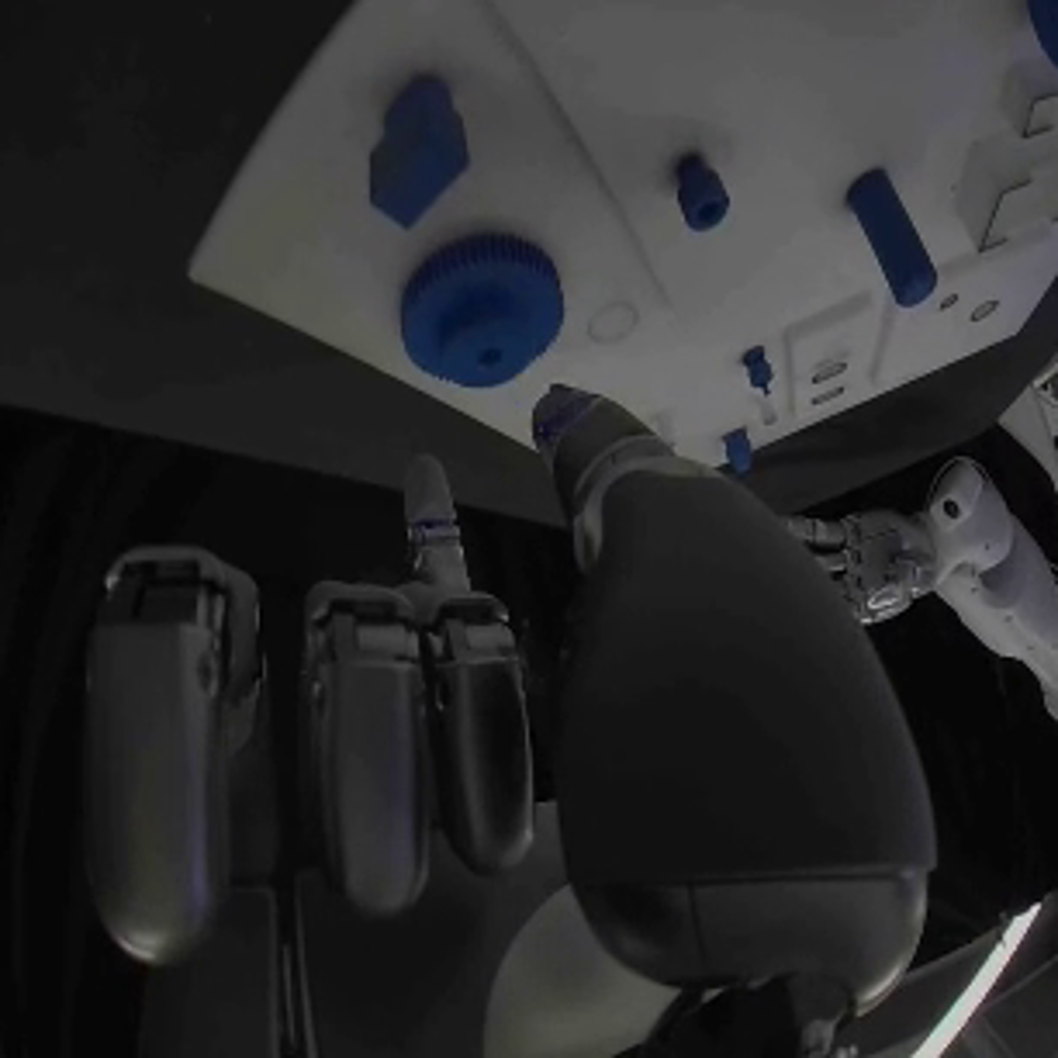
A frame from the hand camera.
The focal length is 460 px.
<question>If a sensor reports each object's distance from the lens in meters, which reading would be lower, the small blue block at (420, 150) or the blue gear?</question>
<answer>The small blue block.</answer>
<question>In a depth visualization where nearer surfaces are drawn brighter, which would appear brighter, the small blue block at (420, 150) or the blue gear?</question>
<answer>The small blue block.</answer>
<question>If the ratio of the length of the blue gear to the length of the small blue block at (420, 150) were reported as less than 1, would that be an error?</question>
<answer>Yes.</answer>
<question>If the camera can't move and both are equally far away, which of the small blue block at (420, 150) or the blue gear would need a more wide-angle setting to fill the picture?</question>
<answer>The blue gear.</answer>
